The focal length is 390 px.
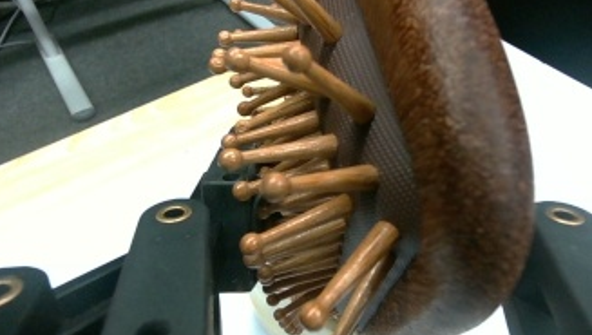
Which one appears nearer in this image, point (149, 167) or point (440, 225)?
point (440, 225)

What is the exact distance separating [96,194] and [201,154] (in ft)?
0.287

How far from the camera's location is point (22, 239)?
0.963ft

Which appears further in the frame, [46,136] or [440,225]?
[46,136]

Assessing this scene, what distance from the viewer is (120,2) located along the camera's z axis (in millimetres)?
1748

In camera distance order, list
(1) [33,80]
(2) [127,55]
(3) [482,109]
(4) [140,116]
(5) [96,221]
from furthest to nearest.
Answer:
(2) [127,55]
(1) [33,80]
(4) [140,116]
(5) [96,221]
(3) [482,109]

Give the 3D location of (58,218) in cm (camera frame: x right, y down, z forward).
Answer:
(-17.9, 3.8, 30.6)

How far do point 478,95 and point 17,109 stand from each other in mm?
1549

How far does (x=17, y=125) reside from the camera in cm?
124.9

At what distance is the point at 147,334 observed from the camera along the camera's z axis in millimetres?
54

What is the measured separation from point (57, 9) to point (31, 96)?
571 mm

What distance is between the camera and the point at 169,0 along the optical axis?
1776 mm

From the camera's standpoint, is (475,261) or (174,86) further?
(174,86)

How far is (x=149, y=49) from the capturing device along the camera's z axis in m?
1.534

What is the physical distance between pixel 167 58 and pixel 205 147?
1274mm

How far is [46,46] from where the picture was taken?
53.15 inches

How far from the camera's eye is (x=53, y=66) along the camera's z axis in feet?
4.432

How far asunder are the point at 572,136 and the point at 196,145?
1.199ft

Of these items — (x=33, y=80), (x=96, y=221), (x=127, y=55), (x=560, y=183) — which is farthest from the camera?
(x=127, y=55)

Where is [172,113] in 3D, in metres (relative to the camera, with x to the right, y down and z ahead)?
(-0.123, -0.055, 0.402)

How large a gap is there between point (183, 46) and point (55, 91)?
0.473m

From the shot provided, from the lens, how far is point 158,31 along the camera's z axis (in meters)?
1.614

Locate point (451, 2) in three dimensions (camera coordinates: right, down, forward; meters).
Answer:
(0.022, -0.023, 0.054)
